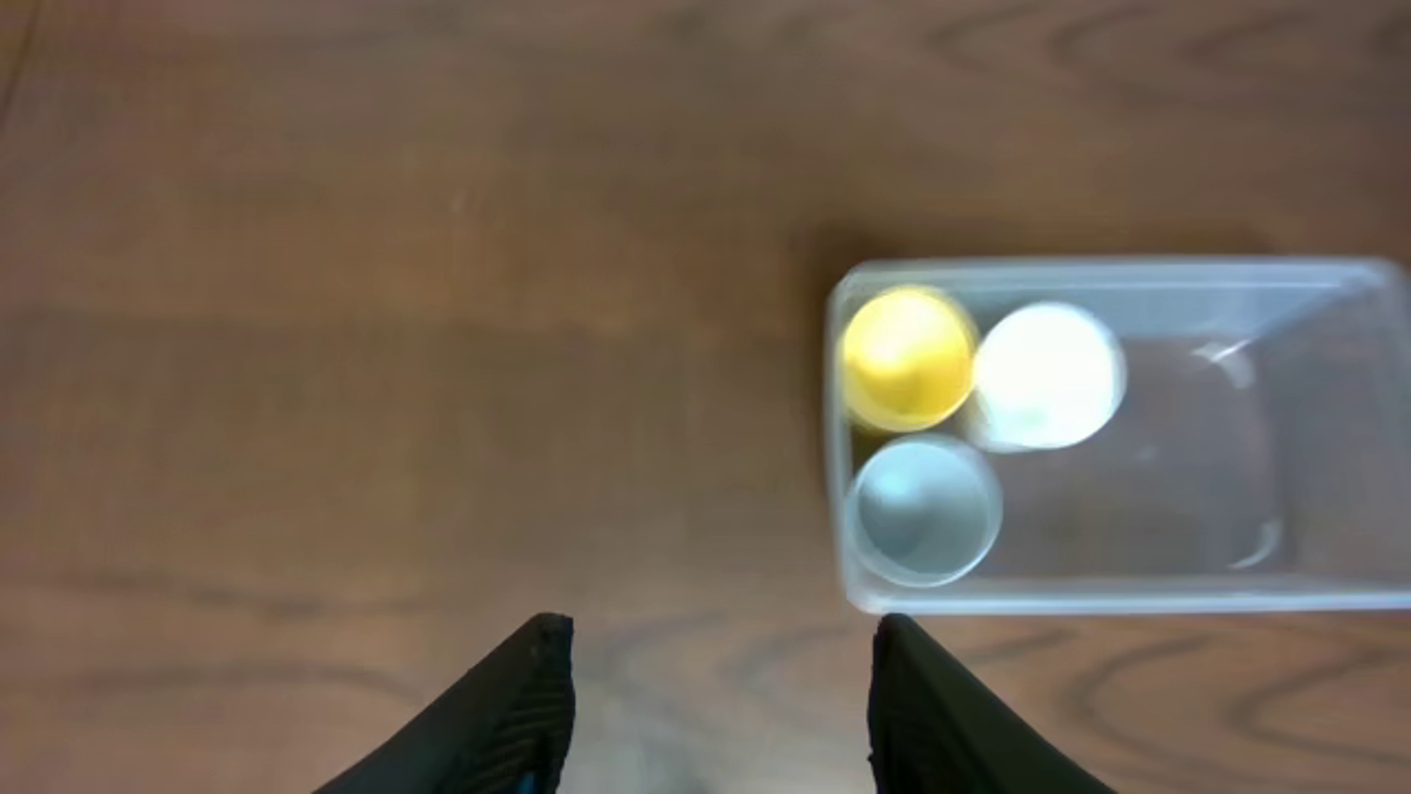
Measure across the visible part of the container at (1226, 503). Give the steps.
Real size ≈ 19.4 cm
Edge pixels: (1117, 259), (1117, 612)
Apparent size = 612 - 259 = 353 px
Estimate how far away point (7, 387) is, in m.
0.50
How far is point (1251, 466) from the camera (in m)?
0.47
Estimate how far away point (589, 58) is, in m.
0.55
